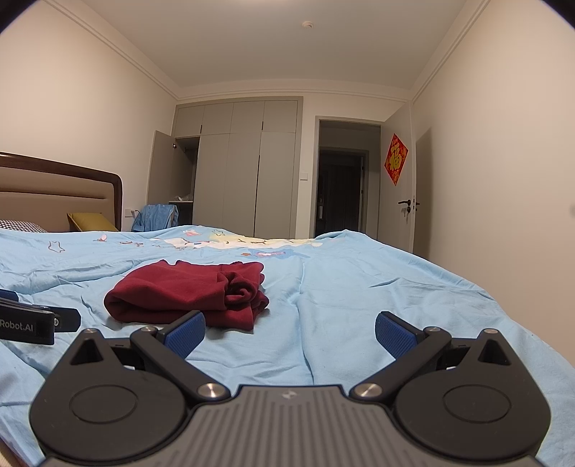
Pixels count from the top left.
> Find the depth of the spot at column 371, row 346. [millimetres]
299 mm.
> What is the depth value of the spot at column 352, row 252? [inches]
40.8 in.
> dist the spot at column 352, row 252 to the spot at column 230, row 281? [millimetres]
735 mm.
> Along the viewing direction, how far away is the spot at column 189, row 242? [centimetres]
143.8 cm.
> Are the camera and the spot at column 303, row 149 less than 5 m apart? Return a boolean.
True
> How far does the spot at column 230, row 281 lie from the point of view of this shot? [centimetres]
38.1 cm.
